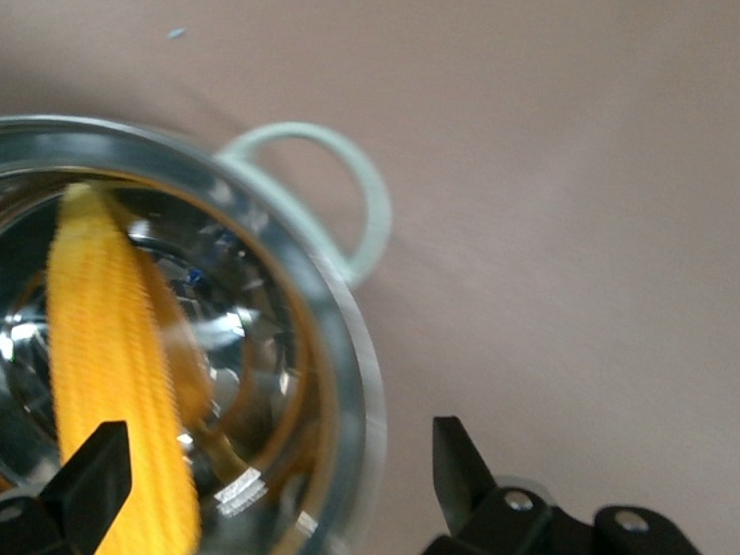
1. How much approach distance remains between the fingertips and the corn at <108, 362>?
58 millimetres
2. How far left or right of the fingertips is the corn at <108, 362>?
Left 79 millimetres
